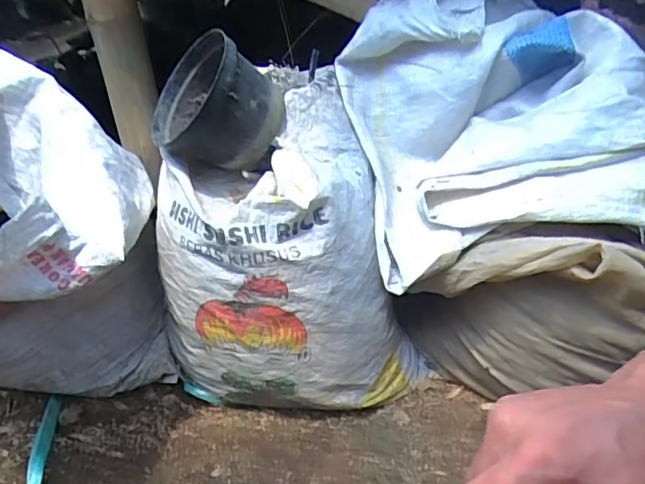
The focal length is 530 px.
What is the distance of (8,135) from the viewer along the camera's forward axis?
0.69m

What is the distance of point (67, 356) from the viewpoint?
66.2 cm

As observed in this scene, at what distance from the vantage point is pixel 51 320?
0.65 m

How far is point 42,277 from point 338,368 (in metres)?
0.34

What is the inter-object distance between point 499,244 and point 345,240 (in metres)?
0.16

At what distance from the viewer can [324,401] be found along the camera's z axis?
653mm

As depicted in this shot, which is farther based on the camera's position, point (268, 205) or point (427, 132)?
point (427, 132)

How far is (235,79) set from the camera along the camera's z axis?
0.56 meters

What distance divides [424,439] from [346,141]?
374 millimetres

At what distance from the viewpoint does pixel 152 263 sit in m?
0.75

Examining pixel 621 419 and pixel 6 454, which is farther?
pixel 6 454

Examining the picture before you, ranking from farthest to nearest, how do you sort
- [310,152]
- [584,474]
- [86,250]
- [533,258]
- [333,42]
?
[333,42] > [310,152] > [533,258] > [86,250] > [584,474]

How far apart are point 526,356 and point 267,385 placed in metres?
0.30

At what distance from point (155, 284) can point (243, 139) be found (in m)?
0.27

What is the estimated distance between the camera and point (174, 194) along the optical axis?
611 mm

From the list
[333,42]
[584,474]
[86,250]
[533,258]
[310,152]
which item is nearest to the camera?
[584,474]

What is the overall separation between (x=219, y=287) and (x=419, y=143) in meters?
0.31

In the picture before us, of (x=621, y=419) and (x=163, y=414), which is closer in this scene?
(x=621, y=419)

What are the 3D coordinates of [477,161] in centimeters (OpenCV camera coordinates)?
(17.0, -8.9, 60.4)

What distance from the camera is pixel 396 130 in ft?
2.23

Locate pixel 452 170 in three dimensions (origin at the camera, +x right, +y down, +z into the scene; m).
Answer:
(0.146, -0.080, 0.615)

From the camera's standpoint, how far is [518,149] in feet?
1.94

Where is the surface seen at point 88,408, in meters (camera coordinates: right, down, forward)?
(-0.310, 0.221, 0.687)
